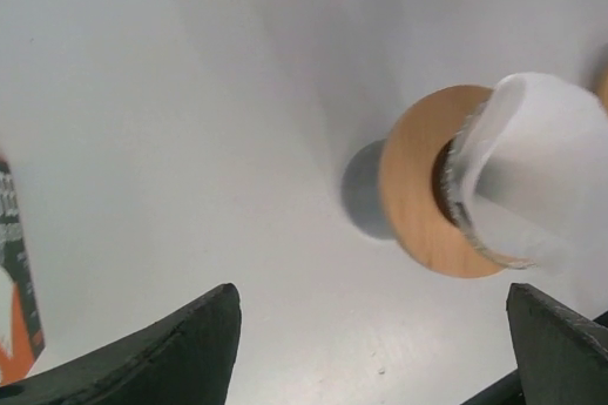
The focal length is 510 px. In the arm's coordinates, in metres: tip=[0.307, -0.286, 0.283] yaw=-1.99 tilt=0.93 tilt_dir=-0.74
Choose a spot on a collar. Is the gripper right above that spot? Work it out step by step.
Collar: pixel (412, 191)
Spot straight below the gripper: (244, 253)
Gap right in the picture ≈ 0.078 m
Gap up in the picture ≈ 0.041 m
Picture right, in the arm's axes = (cos(yaw), sin(yaw)) = (cos(-1.99), sin(-1.99)) = (-0.407, -0.913)
Picture up, in the arm's axes = (-sin(yaw), cos(yaw)) = (0.913, -0.407)
Move = gap right * picture right + gap up * picture up = 0.078 * (-0.407, -0.913) + 0.041 * (0.913, -0.407) = (0.006, -0.088) m
New position = tip + move = (0.307, -0.286) + (0.006, -0.088) = (0.313, -0.374) m
Length of the move = sqrt(0.006^2 + (-0.088)^2) = 0.088 m
Lined up (within 0.02 m)? 0.088 >= 0.02, so no
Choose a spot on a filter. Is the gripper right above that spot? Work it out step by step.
Filter: pixel (542, 167)
Spot straight below the gripper: (244, 253)
Gap right in the picture ≈ 0.114 m
Gap up in the picture ≈ 0.049 m
Picture right, in the arm's axes = (cos(yaw), sin(yaw)) = (cos(-1.99), sin(-1.99)) = (-0.407, -0.913)
Picture up, in the arm's axes = (-sin(yaw), cos(yaw)) = (0.913, -0.407)
Move = gap right * picture right + gap up * picture up = 0.114 * (-0.407, -0.913) + 0.049 * (0.913, -0.407) = (-0.002, -0.124) m
New position = tip + move = (0.307, -0.286) + (-0.002, -0.124) = (0.305, -0.410) m
Length of the move = sqrt((-0.002)^2 + (-0.124)^2) = 0.124 m
Lined up (within 0.02 m)? 0.124 >= 0.02, so no
